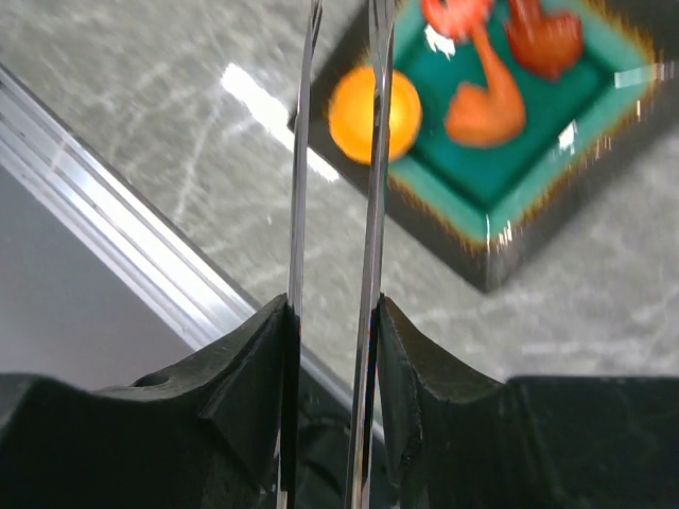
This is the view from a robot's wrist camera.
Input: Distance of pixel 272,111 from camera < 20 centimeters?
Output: No
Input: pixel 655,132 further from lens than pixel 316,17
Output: No
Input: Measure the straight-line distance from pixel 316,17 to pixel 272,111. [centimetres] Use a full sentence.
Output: Pixel 272,111 lies at a distance from pixel 316,17 of about 8.0 centimeters.
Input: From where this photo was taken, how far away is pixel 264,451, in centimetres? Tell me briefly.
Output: The image puts pixel 264,451 at a depth of 10.4 centimeters.
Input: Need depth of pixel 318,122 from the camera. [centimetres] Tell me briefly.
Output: The scene depth at pixel 318,122 is 32.0 centimeters.
